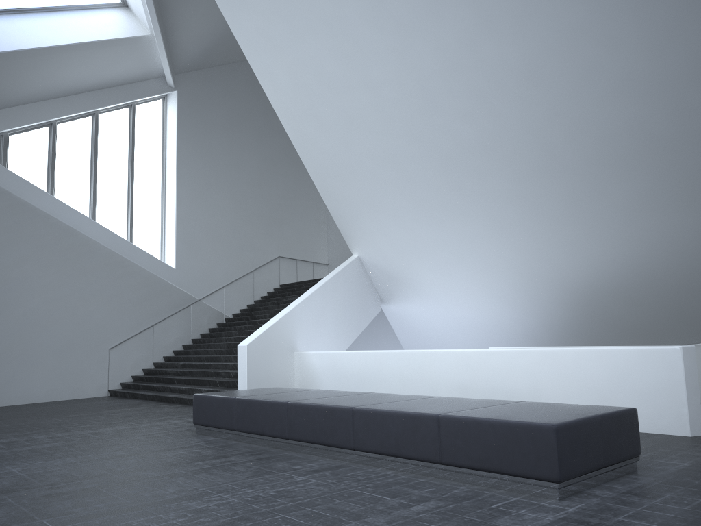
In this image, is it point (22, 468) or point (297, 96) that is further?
point (297, 96)

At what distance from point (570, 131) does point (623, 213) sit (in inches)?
68.0

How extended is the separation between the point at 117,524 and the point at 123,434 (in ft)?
16.1

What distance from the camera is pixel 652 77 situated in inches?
303

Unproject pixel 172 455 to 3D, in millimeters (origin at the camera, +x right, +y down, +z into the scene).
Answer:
(-2065, 2232, 7057)

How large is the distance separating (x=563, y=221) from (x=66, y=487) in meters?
8.74

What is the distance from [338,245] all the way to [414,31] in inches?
660

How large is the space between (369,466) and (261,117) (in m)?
19.3

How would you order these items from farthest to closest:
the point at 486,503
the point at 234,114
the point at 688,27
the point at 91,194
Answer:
the point at 234,114 > the point at 91,194 > the point at 688,27 > the point at 486,503

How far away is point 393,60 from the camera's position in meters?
10.3

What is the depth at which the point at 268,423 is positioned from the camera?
7.40 metres

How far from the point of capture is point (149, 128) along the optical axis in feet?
63.9

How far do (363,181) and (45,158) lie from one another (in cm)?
890

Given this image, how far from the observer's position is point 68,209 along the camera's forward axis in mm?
16107

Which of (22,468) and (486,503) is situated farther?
(22,468)

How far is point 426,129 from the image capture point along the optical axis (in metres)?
11.2

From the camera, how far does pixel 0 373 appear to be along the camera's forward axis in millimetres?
14212

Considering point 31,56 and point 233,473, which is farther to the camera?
point 31,56

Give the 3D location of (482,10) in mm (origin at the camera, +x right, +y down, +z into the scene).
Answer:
(1844, -3512, 8451)

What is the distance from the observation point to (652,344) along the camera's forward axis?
39.4 ft

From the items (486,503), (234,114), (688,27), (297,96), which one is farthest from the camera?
(234,114)

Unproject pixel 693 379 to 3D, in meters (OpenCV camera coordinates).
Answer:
(4.23, 1.44, 7.47)

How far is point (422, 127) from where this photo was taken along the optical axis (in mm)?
11189
